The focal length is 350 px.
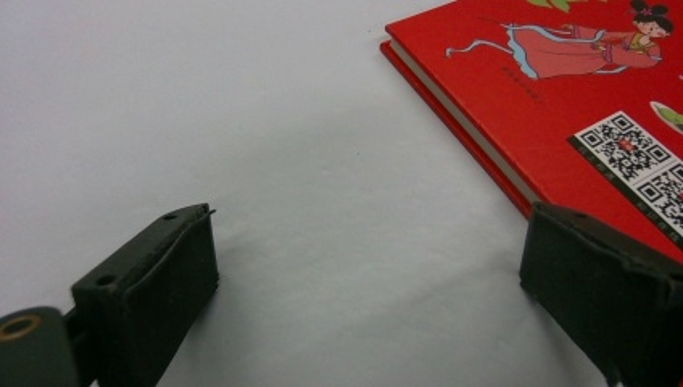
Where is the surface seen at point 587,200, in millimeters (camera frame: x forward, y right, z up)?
(95, 68, -2)

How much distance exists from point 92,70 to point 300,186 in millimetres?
97

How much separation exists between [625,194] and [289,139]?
0.10 meters

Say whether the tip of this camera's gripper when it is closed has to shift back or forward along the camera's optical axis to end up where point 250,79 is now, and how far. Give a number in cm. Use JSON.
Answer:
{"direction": "forward", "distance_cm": 2.0}

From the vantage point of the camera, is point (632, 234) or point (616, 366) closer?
point (616, 366)

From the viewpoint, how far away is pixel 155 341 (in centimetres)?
6.3

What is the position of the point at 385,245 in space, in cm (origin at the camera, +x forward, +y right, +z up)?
(10.2, 1.3, -1.5)

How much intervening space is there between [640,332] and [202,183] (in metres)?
0.11

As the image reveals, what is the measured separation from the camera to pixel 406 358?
88 mm

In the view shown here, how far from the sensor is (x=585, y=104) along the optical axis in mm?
111

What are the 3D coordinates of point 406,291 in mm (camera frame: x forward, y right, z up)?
(96, 18, -27)

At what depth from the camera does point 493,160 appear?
0.11 metres

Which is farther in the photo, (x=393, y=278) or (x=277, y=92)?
(x=277, y=92)

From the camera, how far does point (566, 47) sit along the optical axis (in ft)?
0.41

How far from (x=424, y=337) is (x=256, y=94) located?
99 millimetres

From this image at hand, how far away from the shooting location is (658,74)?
0.12 m

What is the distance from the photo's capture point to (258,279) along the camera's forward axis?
0.10m

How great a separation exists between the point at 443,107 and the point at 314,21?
2.72 inches

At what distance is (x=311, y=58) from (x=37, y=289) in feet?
0.38

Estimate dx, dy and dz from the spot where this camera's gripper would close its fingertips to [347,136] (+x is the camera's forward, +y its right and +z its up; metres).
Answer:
(0.008, -0.008, 0.026)

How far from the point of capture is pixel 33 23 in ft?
0.48

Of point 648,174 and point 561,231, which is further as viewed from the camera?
point 648,174

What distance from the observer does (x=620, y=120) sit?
0.11 m

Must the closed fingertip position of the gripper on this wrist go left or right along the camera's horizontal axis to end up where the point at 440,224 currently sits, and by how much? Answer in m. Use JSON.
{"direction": "right", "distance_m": 0.020}

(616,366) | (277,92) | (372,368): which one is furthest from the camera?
(277,92)

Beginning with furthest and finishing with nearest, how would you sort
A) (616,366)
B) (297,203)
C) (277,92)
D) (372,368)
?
(277,92)
(297,203)
(372,368)
(616,366)

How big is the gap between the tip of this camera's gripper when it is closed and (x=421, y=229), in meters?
0.02
